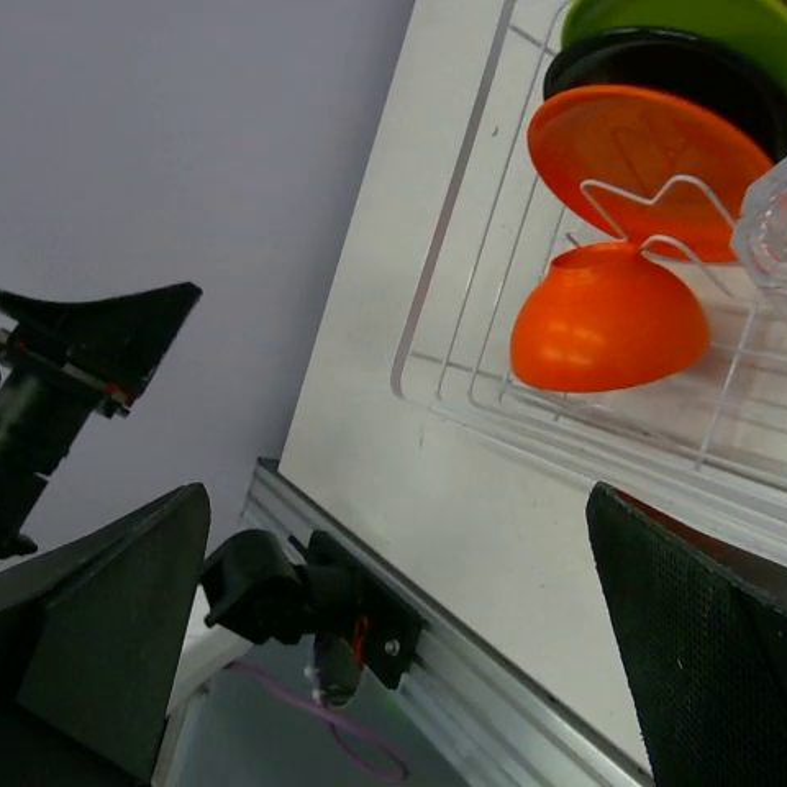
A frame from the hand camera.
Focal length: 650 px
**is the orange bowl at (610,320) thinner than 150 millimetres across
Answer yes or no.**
yes

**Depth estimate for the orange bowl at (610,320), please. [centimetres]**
33 centimetres

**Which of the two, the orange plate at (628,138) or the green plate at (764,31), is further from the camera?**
the orange plate

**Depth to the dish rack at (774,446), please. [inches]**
14 inches

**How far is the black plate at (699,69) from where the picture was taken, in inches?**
12 inches

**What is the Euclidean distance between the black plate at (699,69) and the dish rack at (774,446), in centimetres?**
20 centimetres

